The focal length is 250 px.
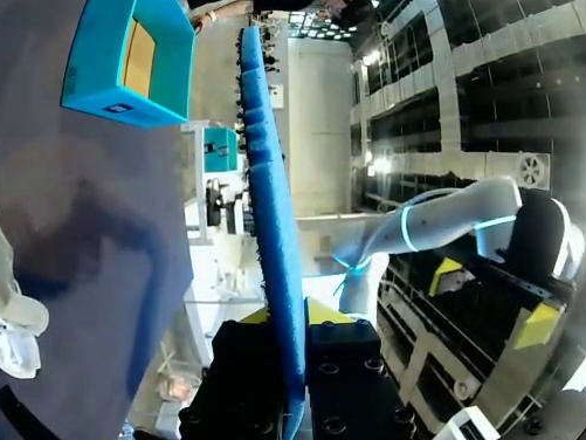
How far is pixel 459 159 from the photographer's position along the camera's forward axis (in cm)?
443.2

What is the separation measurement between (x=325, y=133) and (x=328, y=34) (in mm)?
3685

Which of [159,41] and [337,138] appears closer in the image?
[159,41]

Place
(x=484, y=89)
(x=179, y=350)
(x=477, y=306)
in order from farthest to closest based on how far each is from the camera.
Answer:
(x=477, y=306), (x=484, y=89), (x=179, y=350)

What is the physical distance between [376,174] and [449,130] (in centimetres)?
314.6

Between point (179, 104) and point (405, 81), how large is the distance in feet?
22.773

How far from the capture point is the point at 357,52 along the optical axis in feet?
22.297

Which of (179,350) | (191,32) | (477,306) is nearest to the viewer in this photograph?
(191,32)

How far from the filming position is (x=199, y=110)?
362.7 centimetres

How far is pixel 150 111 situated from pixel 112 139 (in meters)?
0.120

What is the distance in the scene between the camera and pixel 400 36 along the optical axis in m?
5.168

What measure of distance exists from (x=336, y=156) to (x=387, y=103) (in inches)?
92.12

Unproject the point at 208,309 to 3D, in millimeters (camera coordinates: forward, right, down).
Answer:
(3177, -1177, 1266)

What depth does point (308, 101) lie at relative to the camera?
7025mm

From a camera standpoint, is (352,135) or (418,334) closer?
(418,334)

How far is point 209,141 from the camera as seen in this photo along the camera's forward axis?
1454mm

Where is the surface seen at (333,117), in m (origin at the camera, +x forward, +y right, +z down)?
(7.245, 1.284, -3.209)

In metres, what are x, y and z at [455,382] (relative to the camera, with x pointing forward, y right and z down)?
(4.234, 4.032, 4.221)

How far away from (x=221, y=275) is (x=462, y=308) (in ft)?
17.081

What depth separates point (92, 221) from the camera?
15.01 inches

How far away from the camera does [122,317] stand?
45.1 cm

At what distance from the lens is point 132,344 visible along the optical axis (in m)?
0.468

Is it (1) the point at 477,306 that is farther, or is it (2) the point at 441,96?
(2) the point at 441,96
